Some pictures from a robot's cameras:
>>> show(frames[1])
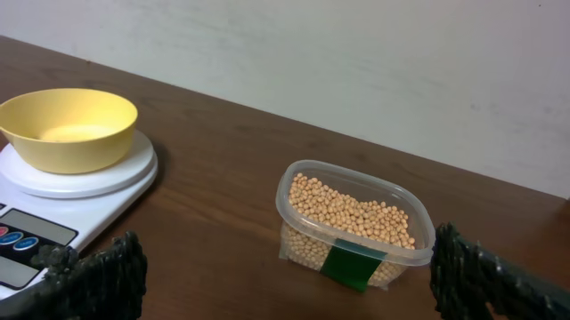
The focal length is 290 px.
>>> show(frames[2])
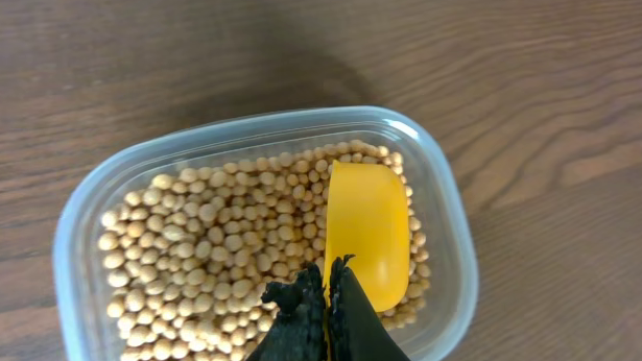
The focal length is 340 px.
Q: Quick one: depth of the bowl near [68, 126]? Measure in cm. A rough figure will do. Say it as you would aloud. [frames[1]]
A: Thirty-three centimetres
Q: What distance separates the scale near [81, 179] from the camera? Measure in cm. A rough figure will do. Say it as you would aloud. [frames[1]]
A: Twenty-eight centimetres
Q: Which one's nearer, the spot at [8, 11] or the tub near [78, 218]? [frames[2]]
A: The tub near [78, 218]
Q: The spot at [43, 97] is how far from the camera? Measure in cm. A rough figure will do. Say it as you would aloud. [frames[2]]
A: Nineteen centimetres
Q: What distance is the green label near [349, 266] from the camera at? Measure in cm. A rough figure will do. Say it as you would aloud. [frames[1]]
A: Twenty-seven centimetres
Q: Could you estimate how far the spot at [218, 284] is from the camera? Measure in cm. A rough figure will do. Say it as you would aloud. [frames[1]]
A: Twenty-six centimetres
